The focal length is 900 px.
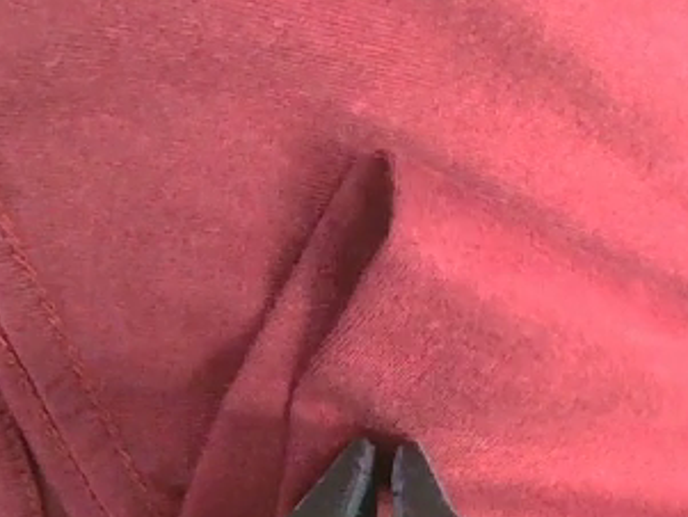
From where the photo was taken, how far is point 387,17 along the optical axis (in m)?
0.135

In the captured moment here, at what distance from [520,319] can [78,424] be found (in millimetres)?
70

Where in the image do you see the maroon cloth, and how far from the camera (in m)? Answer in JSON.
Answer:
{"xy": [595, 200], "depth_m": 0.154}

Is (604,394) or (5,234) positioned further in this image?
(604,394)

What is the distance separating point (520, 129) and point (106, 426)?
0.080 metres

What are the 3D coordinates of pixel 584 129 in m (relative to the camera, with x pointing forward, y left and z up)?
(0.150, -0.040, 0.021)

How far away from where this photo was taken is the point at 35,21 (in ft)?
0.401

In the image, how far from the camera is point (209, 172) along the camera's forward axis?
134 millimetres

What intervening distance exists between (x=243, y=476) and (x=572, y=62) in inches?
3.31

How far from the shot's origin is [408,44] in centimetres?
13.7

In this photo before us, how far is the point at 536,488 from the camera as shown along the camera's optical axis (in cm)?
15.7

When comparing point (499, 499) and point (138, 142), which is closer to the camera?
point (138, 142)

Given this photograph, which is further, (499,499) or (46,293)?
(499,499)

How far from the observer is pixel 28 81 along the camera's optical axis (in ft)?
0.410

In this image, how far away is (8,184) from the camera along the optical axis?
0.129 m

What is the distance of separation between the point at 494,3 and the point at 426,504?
75mm

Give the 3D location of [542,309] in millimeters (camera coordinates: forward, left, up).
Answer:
(144, -33, -8)

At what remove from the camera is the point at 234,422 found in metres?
0.139
